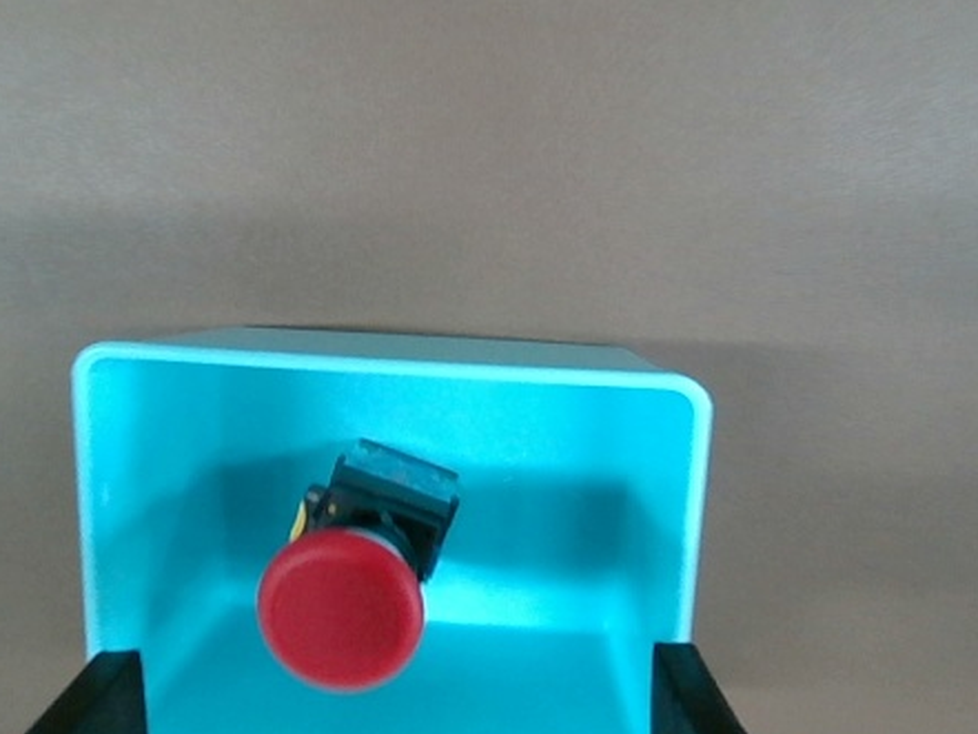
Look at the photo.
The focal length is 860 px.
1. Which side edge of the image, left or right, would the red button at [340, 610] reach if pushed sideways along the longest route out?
right
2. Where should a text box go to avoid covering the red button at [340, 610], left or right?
right
